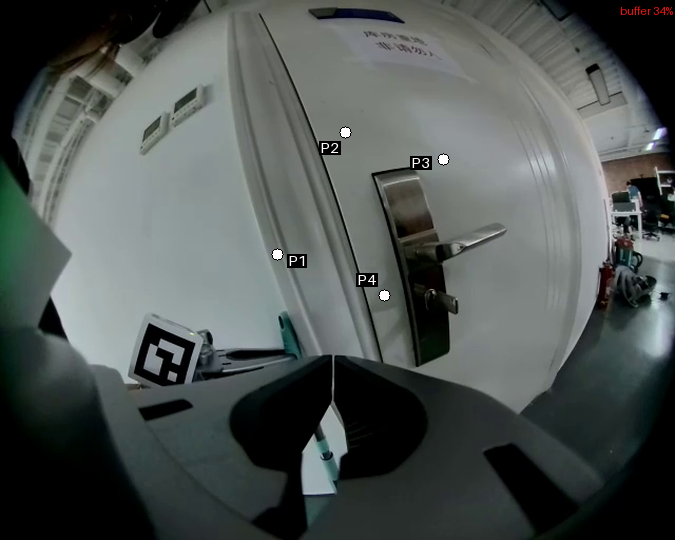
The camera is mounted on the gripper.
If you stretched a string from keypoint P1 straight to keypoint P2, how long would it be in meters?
Just about 0.210 metres.
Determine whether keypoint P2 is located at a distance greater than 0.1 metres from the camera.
yes
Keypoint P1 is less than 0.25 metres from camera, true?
yes
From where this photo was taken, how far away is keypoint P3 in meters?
Looks like 0.207 metres.
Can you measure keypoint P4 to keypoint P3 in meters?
Best guess: 0.251 metres.
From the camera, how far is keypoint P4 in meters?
That's 0.235 metres.
